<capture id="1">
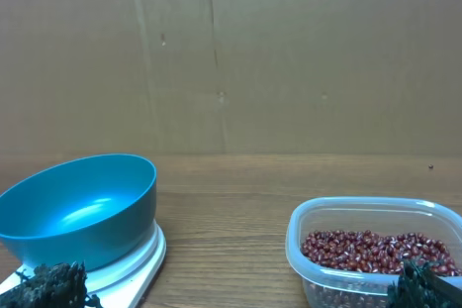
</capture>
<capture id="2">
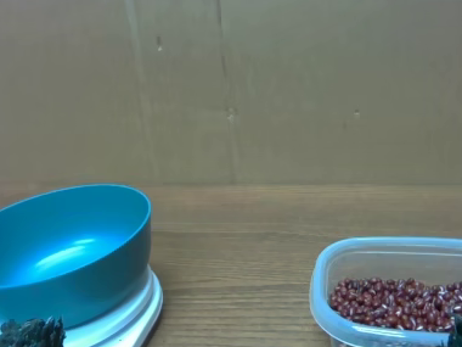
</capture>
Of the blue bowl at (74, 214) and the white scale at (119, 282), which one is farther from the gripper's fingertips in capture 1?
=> the blue bowl
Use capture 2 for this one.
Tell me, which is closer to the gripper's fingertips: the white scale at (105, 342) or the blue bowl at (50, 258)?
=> the white scale
